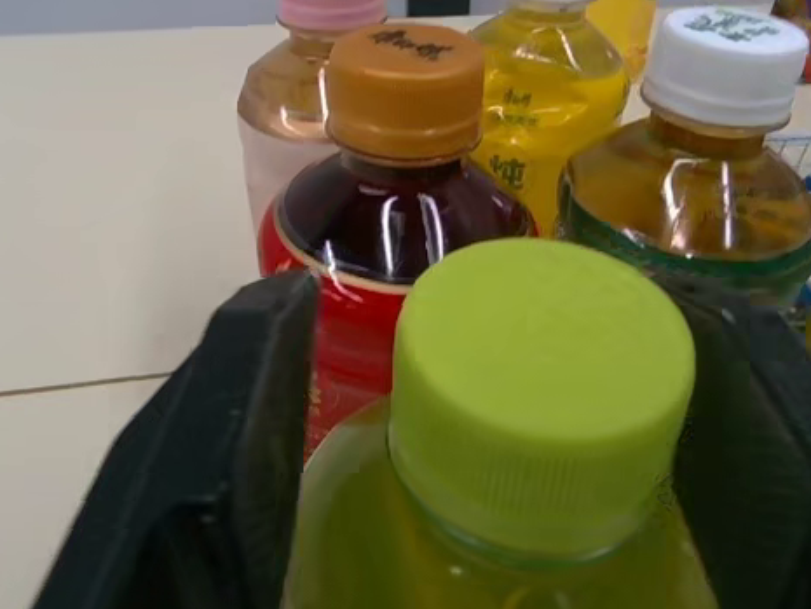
**Question:** how wide is the lime cap at (545, 360), more than 54 mm? (yes/no)
**Answer:** no

**Question:** So how far away from us is the lime cap at (545, 360) in this picture? Report lengths in millimetres. Answer in a sentence.
**Answer:** Along the camera's viewing axis, the lime cap at (545, 360) is 72 mm out.

